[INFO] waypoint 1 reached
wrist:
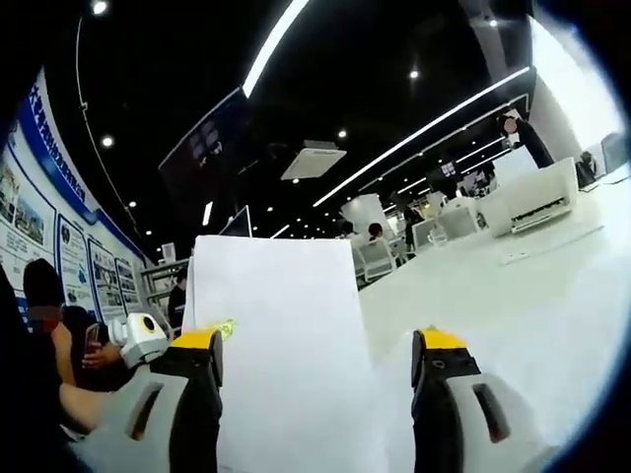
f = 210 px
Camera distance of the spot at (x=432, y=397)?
Roughly 47 millimeters.

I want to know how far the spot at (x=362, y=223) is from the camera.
Roughly 6257 millimeters.

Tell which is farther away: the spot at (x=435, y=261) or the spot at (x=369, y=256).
The spot at (x=369, y=256).

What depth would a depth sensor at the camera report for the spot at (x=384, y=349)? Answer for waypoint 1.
Roughly 236 millimeters.

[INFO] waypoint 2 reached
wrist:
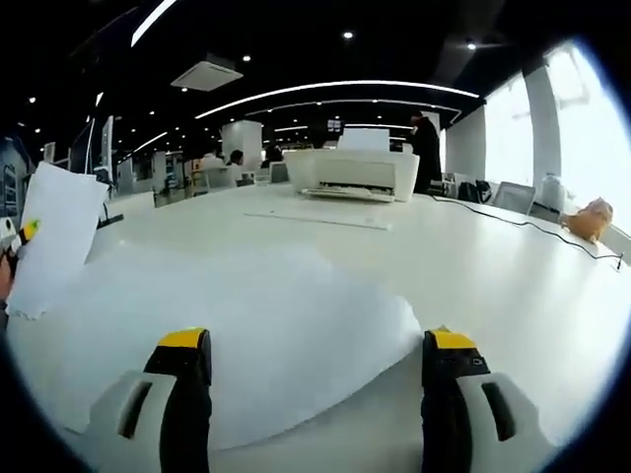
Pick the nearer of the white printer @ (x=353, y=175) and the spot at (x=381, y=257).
The spot at (x=381, y=257).

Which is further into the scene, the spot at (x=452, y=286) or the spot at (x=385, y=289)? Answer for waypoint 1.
The spot at (x=385, y=289).

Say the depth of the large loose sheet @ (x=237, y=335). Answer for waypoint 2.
Roughly 114 millimeters.

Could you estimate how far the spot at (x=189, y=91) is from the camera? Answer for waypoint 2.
Roughly 2833 millimeters.

